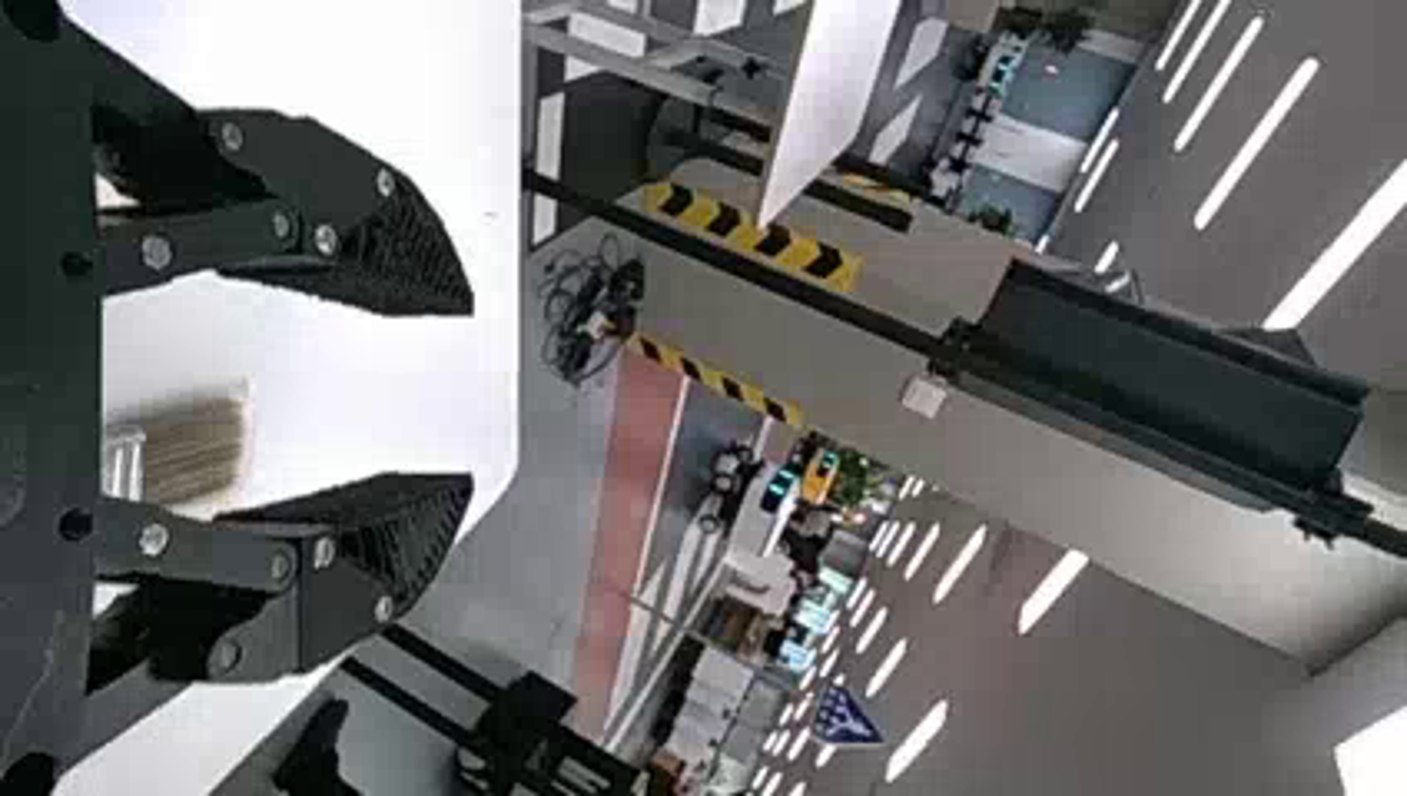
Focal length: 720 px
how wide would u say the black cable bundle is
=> 48 centimeters
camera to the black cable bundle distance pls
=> 248 centimeters
